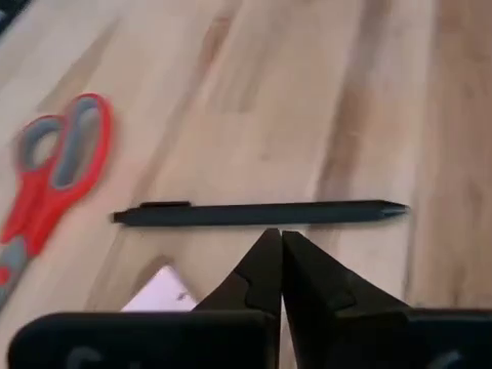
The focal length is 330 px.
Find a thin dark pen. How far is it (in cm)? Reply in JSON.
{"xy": [255, 213], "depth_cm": 16.0}
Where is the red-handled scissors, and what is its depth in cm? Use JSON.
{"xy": [51, 175], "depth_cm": 19.3}
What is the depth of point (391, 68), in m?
0.190
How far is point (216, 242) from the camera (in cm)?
16.3
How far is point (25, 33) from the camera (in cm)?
30.4
